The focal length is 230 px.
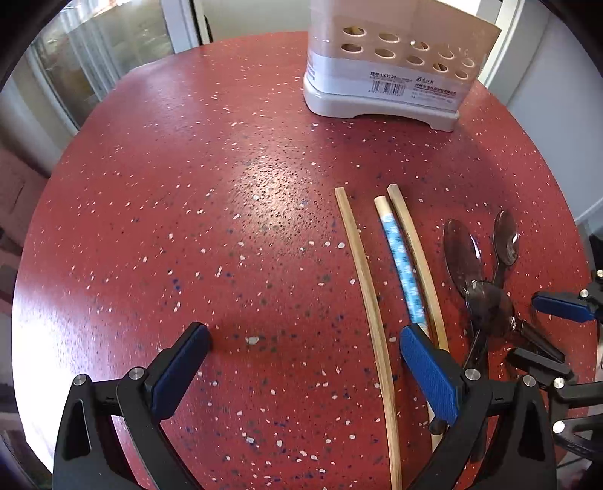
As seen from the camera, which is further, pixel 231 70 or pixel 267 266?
pixel 231 70

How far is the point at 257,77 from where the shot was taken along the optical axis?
0.204 metres

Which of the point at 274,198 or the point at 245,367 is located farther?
the point at 274,198

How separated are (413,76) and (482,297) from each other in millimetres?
166

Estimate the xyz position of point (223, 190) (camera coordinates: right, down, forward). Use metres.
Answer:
(-0.054, -0.045, 0.144)

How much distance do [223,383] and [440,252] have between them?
5.78 inches

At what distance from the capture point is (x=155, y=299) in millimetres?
118

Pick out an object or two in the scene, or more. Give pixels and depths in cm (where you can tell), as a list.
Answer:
- round red speckled table (188, 225): 13.4 cm
- white utensil holder (381, 75): 13.0 cm
- blue band (403, 264)

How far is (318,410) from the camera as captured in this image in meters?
0.099

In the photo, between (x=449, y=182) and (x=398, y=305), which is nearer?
(x=398, y=305)

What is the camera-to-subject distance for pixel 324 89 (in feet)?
0.492

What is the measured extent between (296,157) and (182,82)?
0.238 m

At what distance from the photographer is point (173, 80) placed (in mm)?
222

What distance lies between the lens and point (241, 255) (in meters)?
0.128

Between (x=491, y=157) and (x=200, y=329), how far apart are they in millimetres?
288

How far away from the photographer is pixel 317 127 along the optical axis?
0.167 m

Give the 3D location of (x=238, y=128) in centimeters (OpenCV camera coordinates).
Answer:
(-5.5, -10.8, 16.7)

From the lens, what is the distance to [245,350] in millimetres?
109
